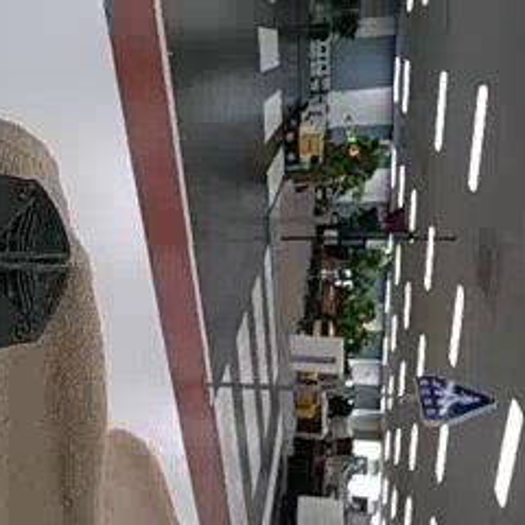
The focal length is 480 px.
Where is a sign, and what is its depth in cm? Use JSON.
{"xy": [451, 403], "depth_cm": 312.8}
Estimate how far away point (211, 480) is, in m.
3.89
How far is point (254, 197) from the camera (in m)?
5.89
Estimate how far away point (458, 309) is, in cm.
691.4
